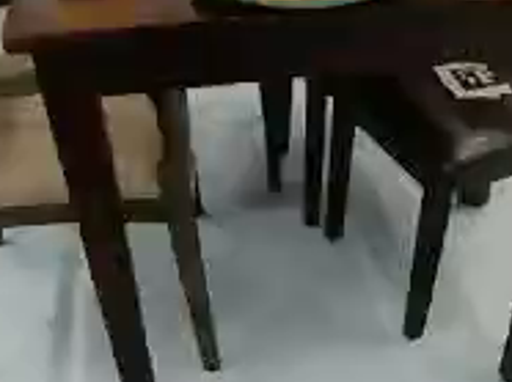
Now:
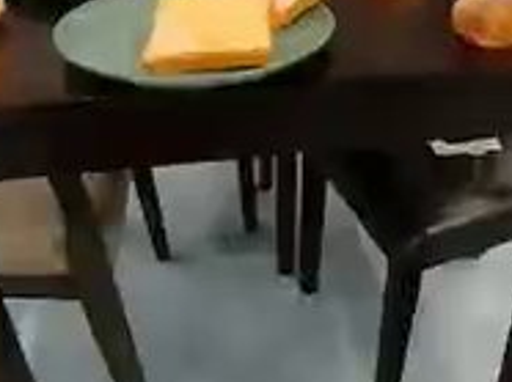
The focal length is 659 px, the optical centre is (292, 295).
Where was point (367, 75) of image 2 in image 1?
[440, 1]
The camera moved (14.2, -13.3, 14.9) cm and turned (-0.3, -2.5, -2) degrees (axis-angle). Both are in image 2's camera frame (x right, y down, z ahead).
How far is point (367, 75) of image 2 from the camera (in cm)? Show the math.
Match in image 1: (440, 1)
Lens distortion: small
With the camera's turn undone = (440, 1) rotated by (0.3, 2.5, 2) degrees = (481, -1)
Disparity in x = 481 − 367 = 114 px
Pixels from centre = 481 − 292 = 189 px
Depth = (focal length × move right − pixels from centre × move ahead) / disparity = (659 × 14.2 − 189 × 14.9) / 114 = (9357.8 − 2816.1) / 114 = 6541.7 / 114 = 57.4 cm
